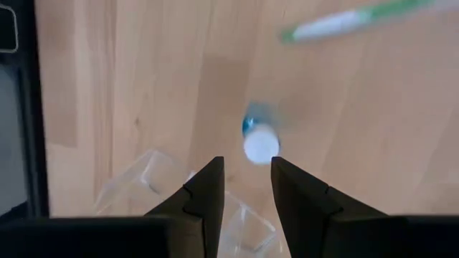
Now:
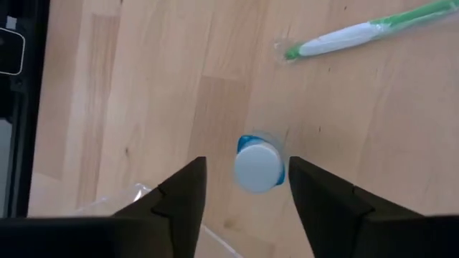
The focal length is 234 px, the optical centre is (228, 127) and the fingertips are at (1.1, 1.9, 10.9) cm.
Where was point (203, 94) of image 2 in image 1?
[206, 70]
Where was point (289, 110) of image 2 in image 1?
[283, 83]
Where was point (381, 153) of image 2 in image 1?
[355, 117]
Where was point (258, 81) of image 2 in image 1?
[257, 59]
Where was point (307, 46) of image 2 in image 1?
[300, 32]
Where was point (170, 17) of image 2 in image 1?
out of view
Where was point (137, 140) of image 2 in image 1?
[146, 111]
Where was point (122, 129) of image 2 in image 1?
[131, 101]
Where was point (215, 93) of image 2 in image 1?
[218, 69]
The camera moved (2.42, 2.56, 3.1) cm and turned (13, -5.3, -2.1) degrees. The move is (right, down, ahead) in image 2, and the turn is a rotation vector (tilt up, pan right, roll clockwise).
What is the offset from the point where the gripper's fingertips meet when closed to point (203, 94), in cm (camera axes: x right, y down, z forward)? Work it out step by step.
Same point in image 1: (206, 70)
Lens distortion: small
With the camera's turn undone = (206, 70) rotated by (-13, 5.3, 2.1) degrees = (229, 124)
Shift in y = 124 − 94 = 30 px
Pixels from centre = 124 − 127 = -3 px
Depth = (focal length × move down − pixels from centre × move ahead) ÷ shift = (234 × 2.56 − (-3) × 3.1) ÷ 30 = (599.04 − (-9.3)) ÷ 30 = 608.34 ÷ 30 = 20.3 cm
Right of the camera = (x − centre x) × depth ÷ focal length = (203 − 228) × 20.3 ÷ 234 = -2.2 cm
Down from the camera = (y − centre y) × depth ÷ focal length = (94 − 127) × 20.3 ÷ 234 = -2.9 cm
From the fingertips = (right, down, depth) − fingertips = (-2.2, -2.9, 20.3) − (1.1, 1.9, 10.9) = (-3.3, -4.8, 9.4) cm
Between the fingers? no
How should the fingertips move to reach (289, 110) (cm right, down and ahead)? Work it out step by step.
Same point in image 1: (283, 83)
Lens distortion: small
With the camera's turn undone = (283, 83) rotated by (-13, 5.3, 2.1) degrees = (306, 139)
Shift in y = 139 − 110 = 29 px
Pixels from centre = 139 − 127 = 12 px
Depth = (focal length × move down − pixels from centre × move ahead) ÷ shift = (234 × 2.56 − 12 × 3.1) ÷ 29 = (599.04 − 37.2) ÷ 29 = 561.84 ÷ 29 = 19.4 cm
Right of the camera = (x − centre x) × depth ÷ focal length = (289 − 228) × 19.4 ÷ 234 = 5.1 cm
Down from the camera = (y − centre y) × depth ÷ focal length = (110 − 127) × 19.4 ÷ 234 = -1.4 cm
From the fingertips = (right, down, depth) − fingertips = (5.1, -1.4, 19.4) − (1.1, 1.9, 10.9) = (4.0, -3.3, 8.5) cm
Between the fingers? no
